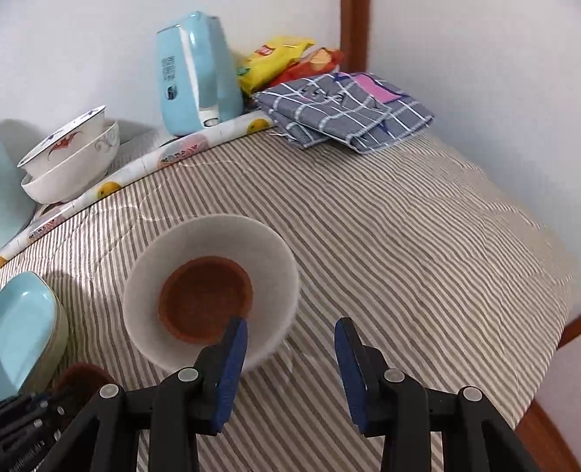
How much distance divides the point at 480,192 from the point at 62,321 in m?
0.53

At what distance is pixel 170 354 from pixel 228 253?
0.295 feet

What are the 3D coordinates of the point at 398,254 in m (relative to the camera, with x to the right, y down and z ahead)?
(0.105, 0.017, 0.246)

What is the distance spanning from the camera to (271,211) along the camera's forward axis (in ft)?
0.94

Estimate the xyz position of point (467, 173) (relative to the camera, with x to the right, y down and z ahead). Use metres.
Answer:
(0.275, -0.103, 0.348)

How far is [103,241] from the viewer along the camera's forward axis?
0.27 meters

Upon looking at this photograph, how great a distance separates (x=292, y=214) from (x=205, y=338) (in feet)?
0.53

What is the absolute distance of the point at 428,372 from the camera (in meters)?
0.17

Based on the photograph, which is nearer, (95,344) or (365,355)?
(365,355)

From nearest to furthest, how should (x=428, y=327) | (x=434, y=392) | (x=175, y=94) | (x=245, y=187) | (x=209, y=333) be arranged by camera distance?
1. (x=434, y=392)
2. (x=209, y=333)
3. (x=428, y=327)
4. (x=245, y=187)
5. (x=175, y=94)

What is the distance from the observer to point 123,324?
200mm

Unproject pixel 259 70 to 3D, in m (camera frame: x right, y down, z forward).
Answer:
(-0.057, -0.310, 0.433)

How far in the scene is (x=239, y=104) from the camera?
41.9cm

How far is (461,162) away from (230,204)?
0.36 m

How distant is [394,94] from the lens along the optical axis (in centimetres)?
43.1

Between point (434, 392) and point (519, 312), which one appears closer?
point (434, 392)

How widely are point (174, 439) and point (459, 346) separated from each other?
222 mm

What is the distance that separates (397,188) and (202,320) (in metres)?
0.27

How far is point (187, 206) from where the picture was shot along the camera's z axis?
297 mm

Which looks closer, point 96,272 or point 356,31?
point 96,272

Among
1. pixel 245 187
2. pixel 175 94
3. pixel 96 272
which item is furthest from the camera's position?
pixel 175 94

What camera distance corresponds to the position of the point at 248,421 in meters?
0.15

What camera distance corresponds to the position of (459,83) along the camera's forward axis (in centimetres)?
41.2
